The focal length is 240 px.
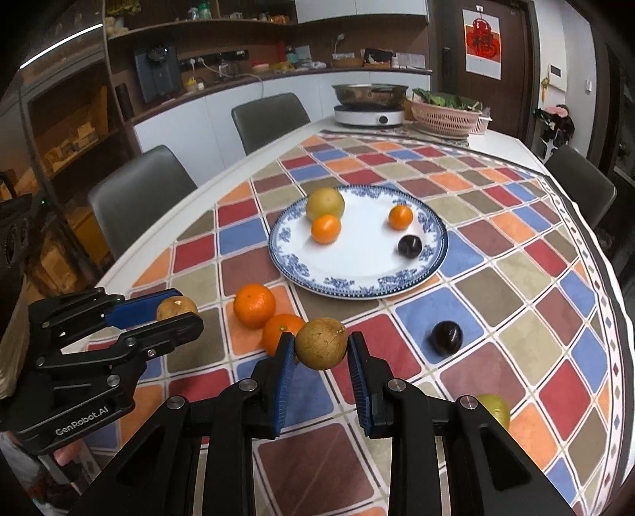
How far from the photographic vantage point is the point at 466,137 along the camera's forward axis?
23.03 inches

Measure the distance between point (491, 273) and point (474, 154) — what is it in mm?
464

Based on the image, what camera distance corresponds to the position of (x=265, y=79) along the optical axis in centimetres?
108.2

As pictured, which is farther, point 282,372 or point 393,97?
point 393,97

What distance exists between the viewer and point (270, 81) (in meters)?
1.12

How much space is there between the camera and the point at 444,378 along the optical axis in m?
0.17

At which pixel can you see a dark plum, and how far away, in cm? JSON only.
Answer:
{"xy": [410, 246], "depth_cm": 24.7}

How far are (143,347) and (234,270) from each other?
7.59 inches

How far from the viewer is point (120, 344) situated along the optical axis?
0.09 meters

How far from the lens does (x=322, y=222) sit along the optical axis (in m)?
0.28

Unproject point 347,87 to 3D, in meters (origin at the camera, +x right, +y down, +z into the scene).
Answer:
(0.083, -0.599, 0.617)

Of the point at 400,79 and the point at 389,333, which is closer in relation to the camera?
the point at 389,333

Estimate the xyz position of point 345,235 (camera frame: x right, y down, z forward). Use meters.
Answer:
(0.030, -0.047, 0.300)

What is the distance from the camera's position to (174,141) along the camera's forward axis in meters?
0.78

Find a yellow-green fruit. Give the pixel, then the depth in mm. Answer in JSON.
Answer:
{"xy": [496, 409], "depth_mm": 105}

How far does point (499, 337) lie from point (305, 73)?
6.494ft

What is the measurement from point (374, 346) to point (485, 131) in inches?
42.23

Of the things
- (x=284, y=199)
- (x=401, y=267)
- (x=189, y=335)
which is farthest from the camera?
(x=284, y=199)

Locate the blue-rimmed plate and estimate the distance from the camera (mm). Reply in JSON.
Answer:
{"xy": [359, 284], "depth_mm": 234}

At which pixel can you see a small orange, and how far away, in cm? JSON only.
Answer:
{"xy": [326, 228], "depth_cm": 27.5}

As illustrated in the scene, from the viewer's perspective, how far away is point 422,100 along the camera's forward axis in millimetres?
633
